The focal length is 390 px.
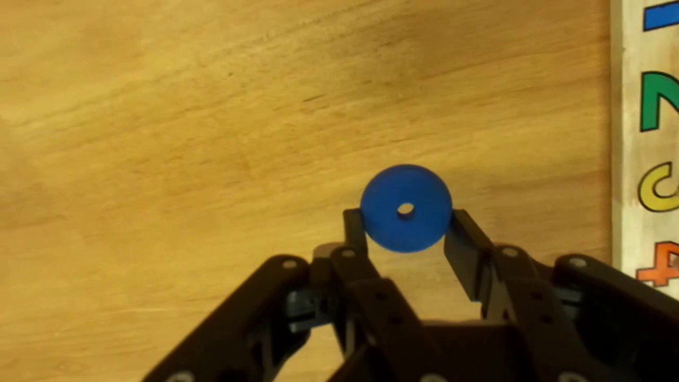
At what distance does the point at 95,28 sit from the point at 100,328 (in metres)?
0.23

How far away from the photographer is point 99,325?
0.31 meters

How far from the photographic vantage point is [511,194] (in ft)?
0.72

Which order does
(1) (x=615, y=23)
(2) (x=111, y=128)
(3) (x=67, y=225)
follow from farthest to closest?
(3) (x=67, y=225) → (2) (x=111, y=128) → (1) (x=615, y=23)

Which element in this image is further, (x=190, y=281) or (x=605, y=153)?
(x=190, y=281)

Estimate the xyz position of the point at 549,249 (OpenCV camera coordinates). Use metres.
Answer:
(0.122, 0.033, 0.227)

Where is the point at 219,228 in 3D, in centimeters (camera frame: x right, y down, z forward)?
(-8.0, 2.3, 25.6)

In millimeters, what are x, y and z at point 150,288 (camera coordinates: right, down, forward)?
(-139, 70, 285)

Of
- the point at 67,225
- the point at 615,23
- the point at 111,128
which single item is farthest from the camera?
the point at 67,225

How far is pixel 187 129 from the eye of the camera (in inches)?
9.17

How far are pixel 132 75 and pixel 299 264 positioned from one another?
177 mm

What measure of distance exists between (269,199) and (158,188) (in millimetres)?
74

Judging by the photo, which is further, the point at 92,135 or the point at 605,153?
the point at 92,135

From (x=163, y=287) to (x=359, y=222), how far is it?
19.7 cm

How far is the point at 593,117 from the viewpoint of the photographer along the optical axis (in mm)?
197

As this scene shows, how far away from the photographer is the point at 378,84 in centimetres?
20.7

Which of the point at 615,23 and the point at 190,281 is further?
the point at 190,281

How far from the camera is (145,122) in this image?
0.773 ft

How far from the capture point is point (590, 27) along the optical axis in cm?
18.3

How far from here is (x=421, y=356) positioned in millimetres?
74

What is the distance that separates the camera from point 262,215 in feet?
0.81

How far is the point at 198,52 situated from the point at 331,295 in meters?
0.17

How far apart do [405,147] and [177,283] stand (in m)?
0.19
